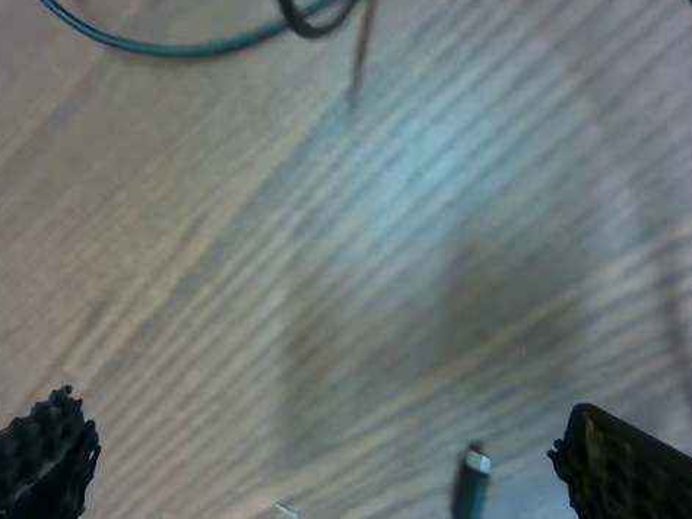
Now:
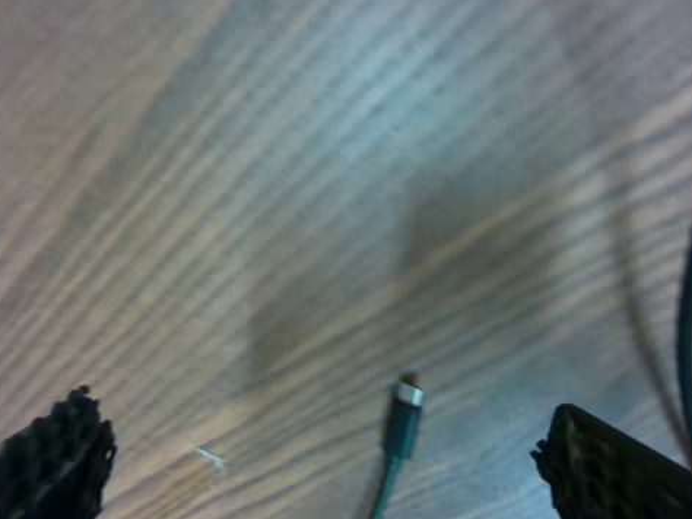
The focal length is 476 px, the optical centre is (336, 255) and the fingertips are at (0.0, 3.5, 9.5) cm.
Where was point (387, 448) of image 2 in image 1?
[456, 512]
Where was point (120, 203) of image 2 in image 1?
[219, 280]
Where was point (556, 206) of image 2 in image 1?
[612, 292]
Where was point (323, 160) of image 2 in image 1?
[399, 247]
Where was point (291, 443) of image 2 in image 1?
[364, 504]
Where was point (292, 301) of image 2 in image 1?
[370, 372]
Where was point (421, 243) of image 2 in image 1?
[489, 321]
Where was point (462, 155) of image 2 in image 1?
[523, 247]
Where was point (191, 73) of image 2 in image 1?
[287, 172]
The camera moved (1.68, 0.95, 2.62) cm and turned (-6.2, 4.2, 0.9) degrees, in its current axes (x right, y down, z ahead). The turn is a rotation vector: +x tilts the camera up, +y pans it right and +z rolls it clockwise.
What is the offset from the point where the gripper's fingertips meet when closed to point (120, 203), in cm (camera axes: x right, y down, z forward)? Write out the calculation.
Same point in image 1: (219, 280)
Lens distortion: small
With the camera's turn undone = (219, 280) rotated by (6.2, -4.2, -0.9) degrees = (181, 231)
Parallax in x = 181 - 120 = 61 px
Pixels from centre = 181 - 336 = -155 px
Depth = (focal length * move right - pixels from centre * move ahead) / parallax = (476 * 1.68 - (-155) * 2.62) / 61 = (799.68 - (-406.1)) / 61 = 1205.78 / 61 = 19.8 cm
Right of the camera = (x - centre x) * depth / focal length = (120 - 336) * 19.8 / 476 = -9.0 cm
Down from the camera = (y - centre y) * depth / focal length = (203 - 255) * 19.8 / 476 = -2.2 cm
Offset = (right, down, depth) - fingertips = (-9.0, -2.2, 19.8) - (0.0, 3.5, 9.5) = (-9.0, -5.7, 10.3) cm
Is that point where the fingertips would close? no
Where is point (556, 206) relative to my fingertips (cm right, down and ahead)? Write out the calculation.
Same point in image 1: (612, 292)
Lens distortion: small
With the camera's turn undone = (612, 292) rotated by (6.2, -4.2, -0.9) degrees = (567, 236)
Parallax in y = 236 - 206 = 30 px
Pixels from centre = 236 - 255 = -19 px
Depth = (focal length * move down - pixels from centre * move ahead) / parallax = (476 * 0.95 - (-19) * 2.62) / 30 = (452.2 - (-49.78)) / 30 = 501.98 / 30 = 16.7 cm
Right of the camera = (x - centre x) * depth / focal length = (556 - 336) * 16.7 / 476 = 7.7 cm
Down from the camera = (y - centre y) * depth / focal length = (206 - 255) * 16.7 / 476 = -1.7 cm
Offset = (right, down, depth) - fingertips = (7.7, -1.7, 16.7) - (0.0, 3.5, 9.5) = (7.7, -5.2, 7.2) cm
Is that point where the fingertips would close? no
